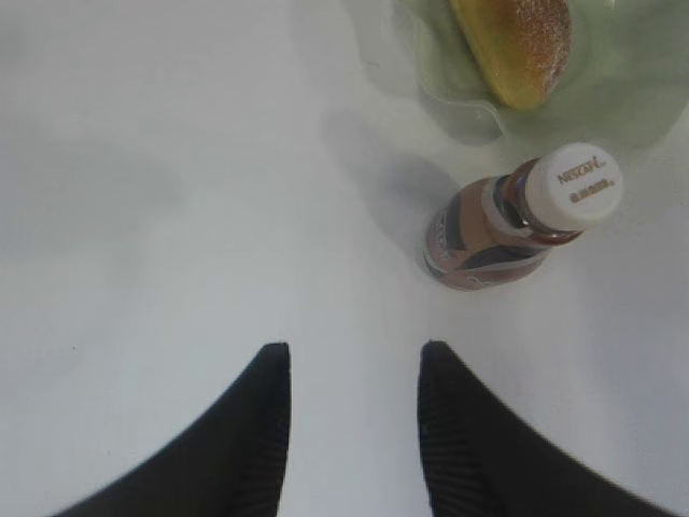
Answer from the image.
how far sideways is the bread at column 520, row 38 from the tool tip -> 10.2 centimetres to the right
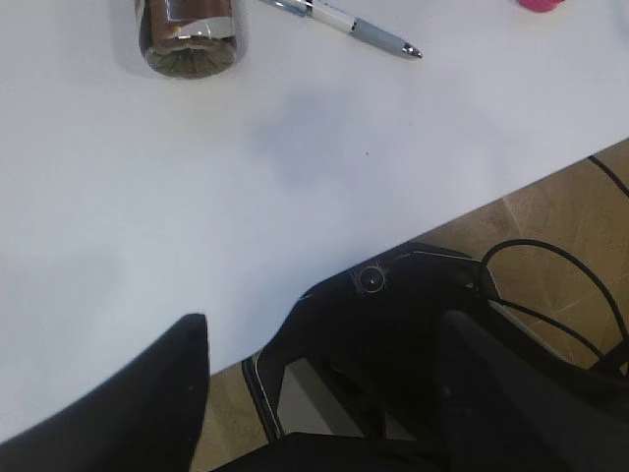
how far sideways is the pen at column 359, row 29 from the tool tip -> 2.7 centimetres to the right
